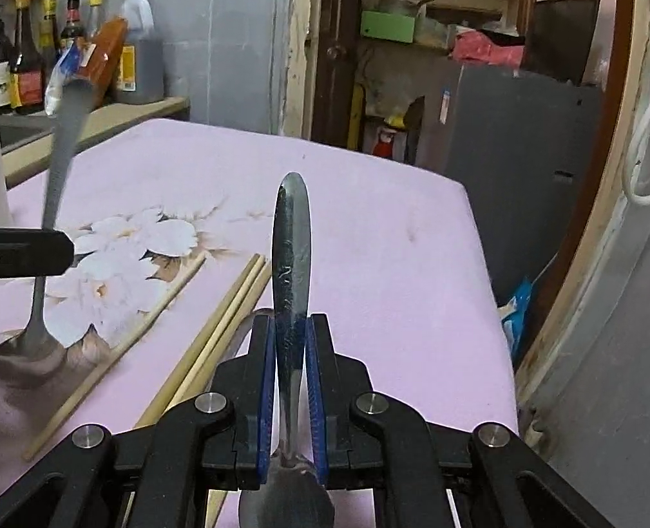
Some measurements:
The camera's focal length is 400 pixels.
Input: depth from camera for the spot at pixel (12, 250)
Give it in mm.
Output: 114
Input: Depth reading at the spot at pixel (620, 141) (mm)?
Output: 627
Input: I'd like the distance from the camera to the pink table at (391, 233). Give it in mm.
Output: 331
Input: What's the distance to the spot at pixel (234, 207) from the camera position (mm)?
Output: 342
